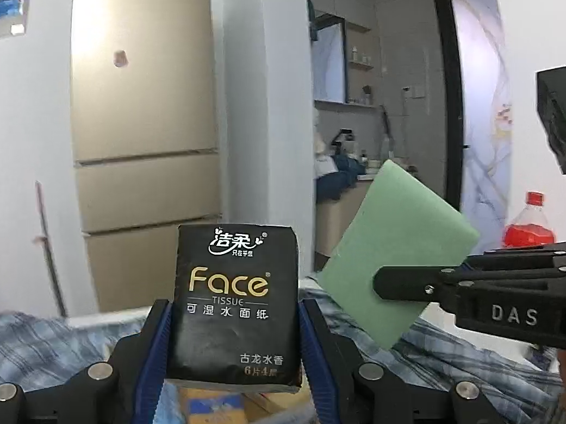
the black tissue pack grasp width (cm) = 4.3
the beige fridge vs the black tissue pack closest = black tissue pack
